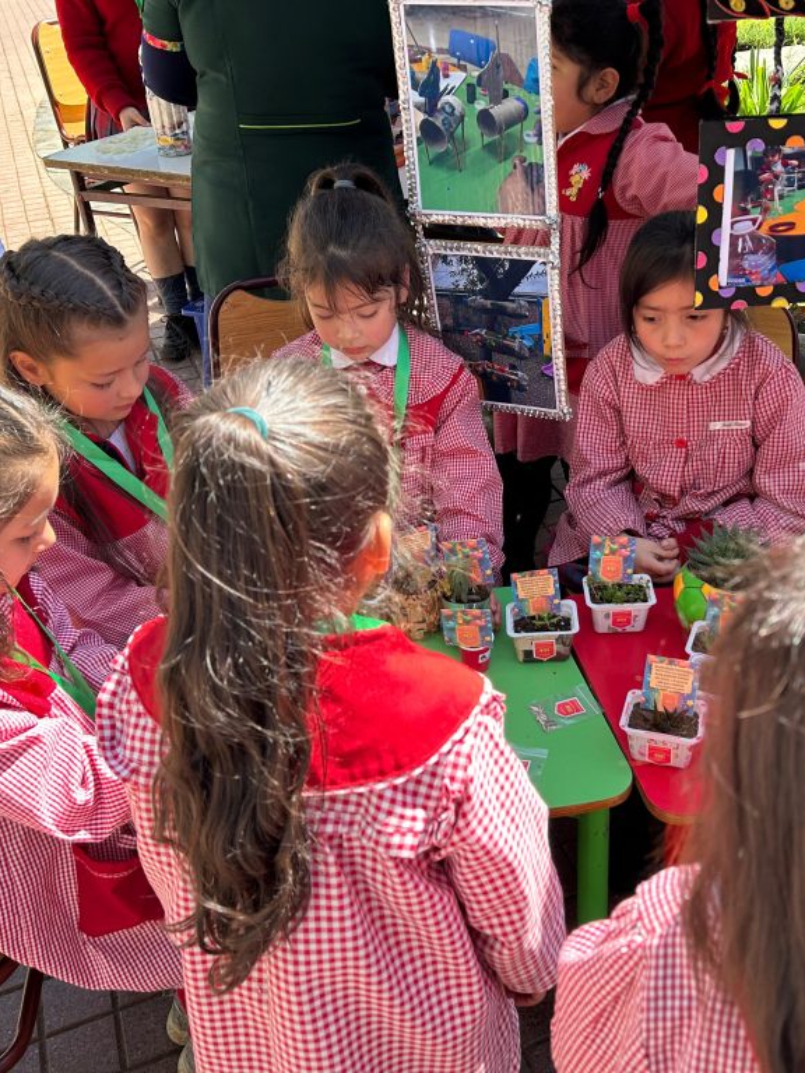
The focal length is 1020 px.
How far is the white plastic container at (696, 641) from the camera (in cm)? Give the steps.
Edge pixels: (705, 620), (694, 667)
Physical size ≈ 9.0 cm
Size in the image = √((705 − 694)² + (667 − 620)²) = 48 px
Depth = focal length × physical size / size in the image = 1020 × 9.0 / 48 = 191.2 cm
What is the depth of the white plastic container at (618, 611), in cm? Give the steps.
Edge pixels: (585, 601), (655, 601)
Physical size ≈ 13.9 cm
Size in the image = 655 − 585 = 70 px
Depth = focal length × physical size / size in the image = 1020 × 13.9 / 70 = 202.5 cm
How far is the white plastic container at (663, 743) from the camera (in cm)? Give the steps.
Edge pixels: (619, 728), (702, 728)
Physical size ≈ 13.9 cm
Size in the image = 702 − 619 = 83 px
Depth = focal length × physical size / size in the image = 1020 × 13.9 / 83 = 170.8 cm
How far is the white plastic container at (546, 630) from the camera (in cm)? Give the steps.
Edge pixels: (505, 626), (578, 626)
Physical size ≈ 13.9 cm
Size in the image = 578 − 505 = 73 px
Depth = focal length × physical size / size in the image = 1020 × 13.9 / 73 = 194.2 cm
